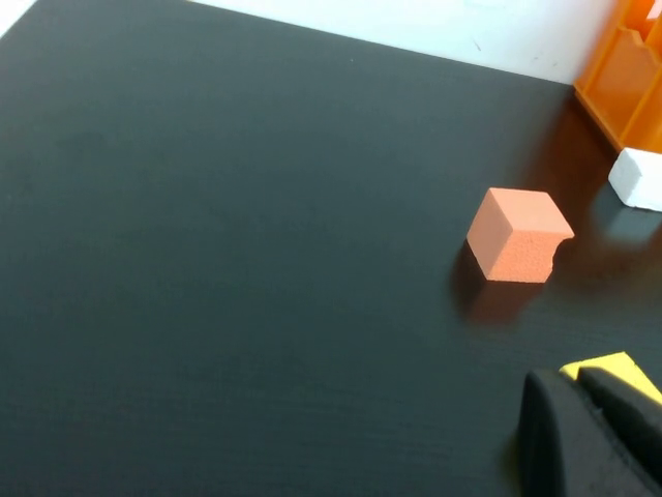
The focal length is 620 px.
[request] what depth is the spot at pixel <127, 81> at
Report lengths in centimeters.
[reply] around 42.1 centimeters
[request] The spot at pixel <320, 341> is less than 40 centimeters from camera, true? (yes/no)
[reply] yes
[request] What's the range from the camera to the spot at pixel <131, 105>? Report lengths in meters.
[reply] around 0.399 meters
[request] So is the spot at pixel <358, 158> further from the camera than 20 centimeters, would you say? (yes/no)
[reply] yes
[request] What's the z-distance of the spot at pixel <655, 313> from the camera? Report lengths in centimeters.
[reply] around 35.5 centimeters
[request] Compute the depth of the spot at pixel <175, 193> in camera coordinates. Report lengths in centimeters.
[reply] around 34.2 centimeters
